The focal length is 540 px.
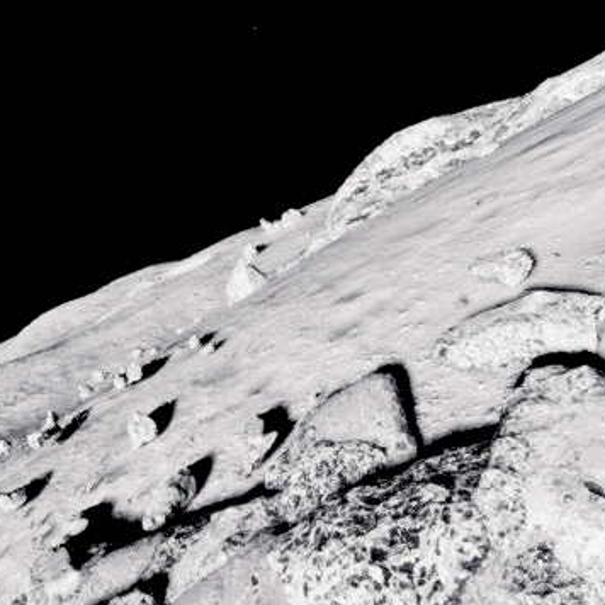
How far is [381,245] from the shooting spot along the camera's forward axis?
9.85 meters

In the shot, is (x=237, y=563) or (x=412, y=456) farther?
(x=412, y=456)

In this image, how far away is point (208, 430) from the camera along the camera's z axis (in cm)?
705

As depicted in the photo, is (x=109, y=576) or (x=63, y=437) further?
(x=63, y=437)

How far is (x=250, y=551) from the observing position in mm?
4105

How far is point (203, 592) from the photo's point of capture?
3958 mm

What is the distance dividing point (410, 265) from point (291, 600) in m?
5.45

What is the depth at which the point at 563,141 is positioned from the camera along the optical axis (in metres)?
9.55

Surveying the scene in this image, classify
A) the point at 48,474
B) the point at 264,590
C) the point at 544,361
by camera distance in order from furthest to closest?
the point at 48,474 > the point at 544,361 > the point at 264,590

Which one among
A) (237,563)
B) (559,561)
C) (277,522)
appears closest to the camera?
(559,561)

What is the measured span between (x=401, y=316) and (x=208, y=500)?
3.10 m

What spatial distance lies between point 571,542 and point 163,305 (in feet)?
253

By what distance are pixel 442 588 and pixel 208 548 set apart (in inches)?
77.4

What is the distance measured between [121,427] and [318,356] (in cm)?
380

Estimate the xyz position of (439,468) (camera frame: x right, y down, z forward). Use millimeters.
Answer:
(896, 1109, 3962)

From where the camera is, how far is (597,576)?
9.15 ft

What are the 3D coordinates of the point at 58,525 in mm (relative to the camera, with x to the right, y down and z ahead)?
(-3182, 2876, 6947)

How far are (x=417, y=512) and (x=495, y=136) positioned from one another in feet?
44.5

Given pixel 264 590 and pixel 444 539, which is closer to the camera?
pixel 444 539

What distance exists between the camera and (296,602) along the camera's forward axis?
3.59 metres

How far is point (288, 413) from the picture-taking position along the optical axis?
6.36 metres

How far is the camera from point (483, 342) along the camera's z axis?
16.1 feet
